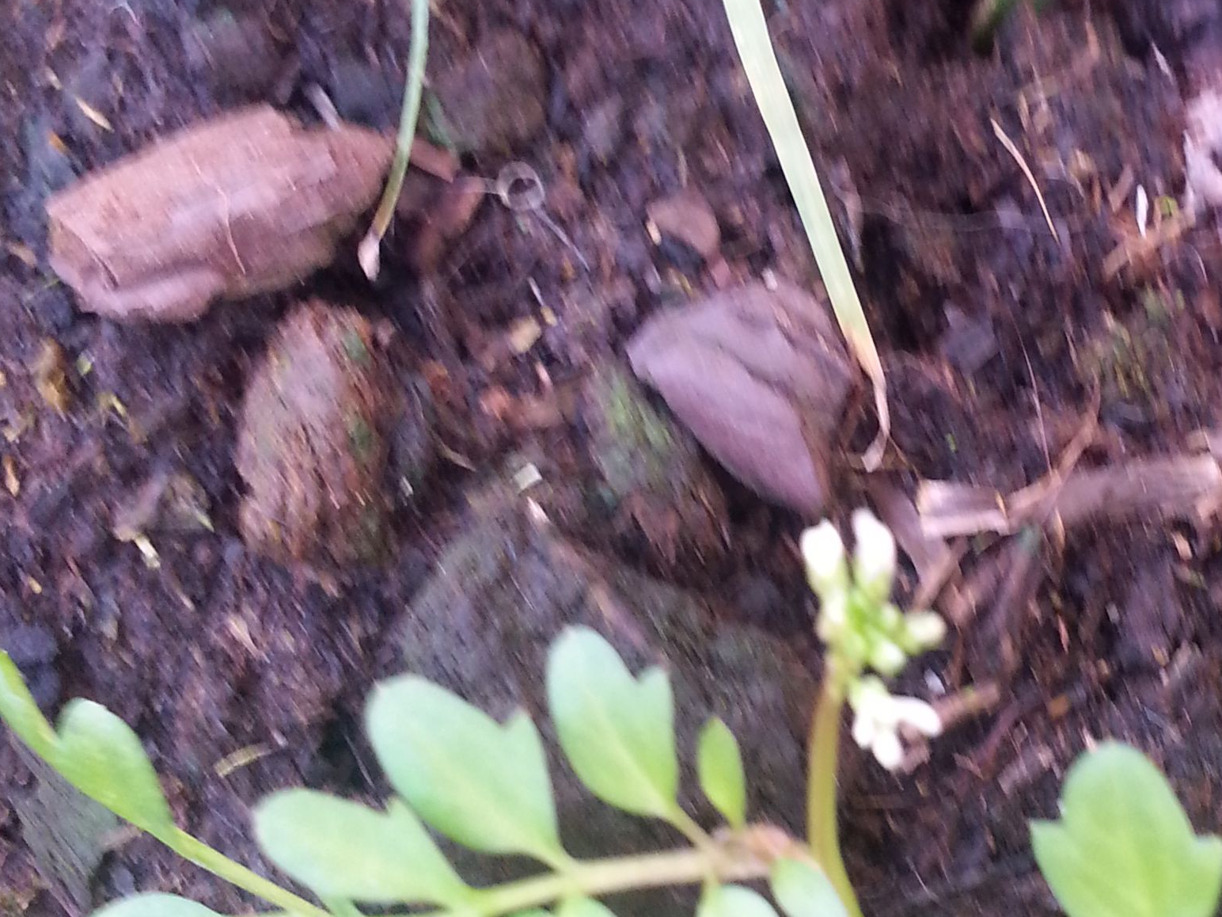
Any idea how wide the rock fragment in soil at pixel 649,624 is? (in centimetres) 1.6
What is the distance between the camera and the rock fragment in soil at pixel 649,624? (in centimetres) 15.0
